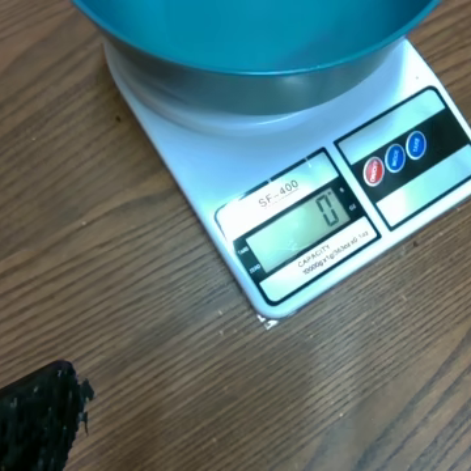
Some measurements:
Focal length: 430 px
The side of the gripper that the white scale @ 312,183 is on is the right.
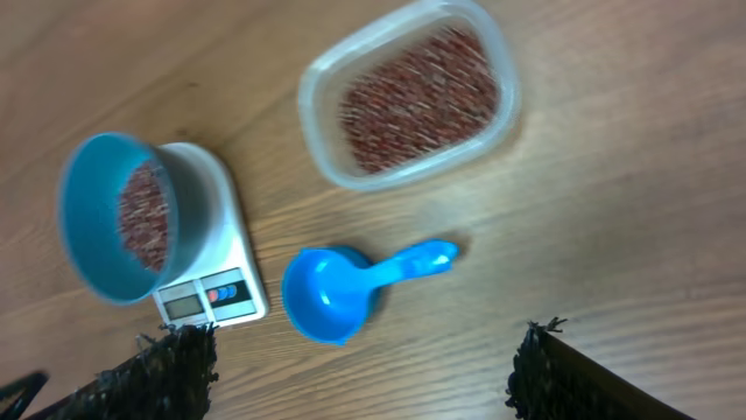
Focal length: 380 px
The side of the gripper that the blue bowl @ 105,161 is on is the left.
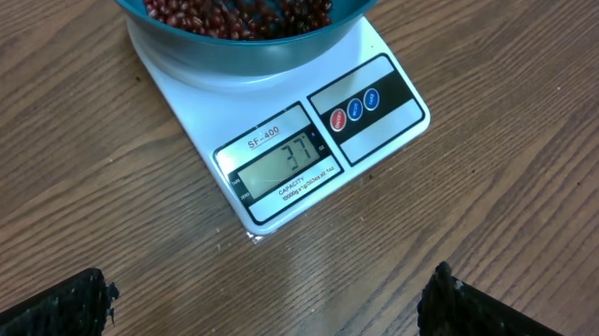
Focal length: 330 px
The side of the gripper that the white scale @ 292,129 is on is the right.
